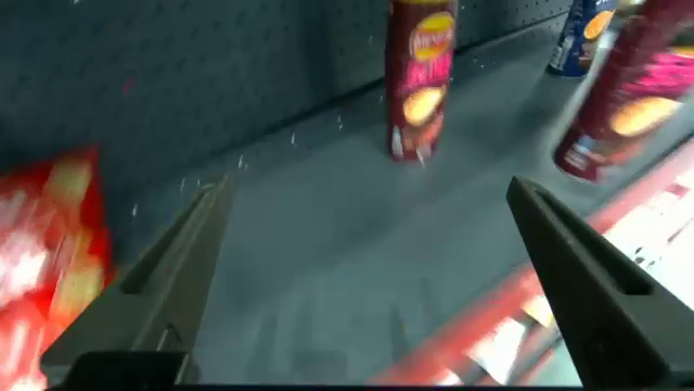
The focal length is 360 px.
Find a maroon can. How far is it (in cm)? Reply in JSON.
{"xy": [420, 43], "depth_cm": 32.9}
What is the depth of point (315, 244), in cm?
36.6
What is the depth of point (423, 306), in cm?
31.1
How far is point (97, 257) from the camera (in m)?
0.278
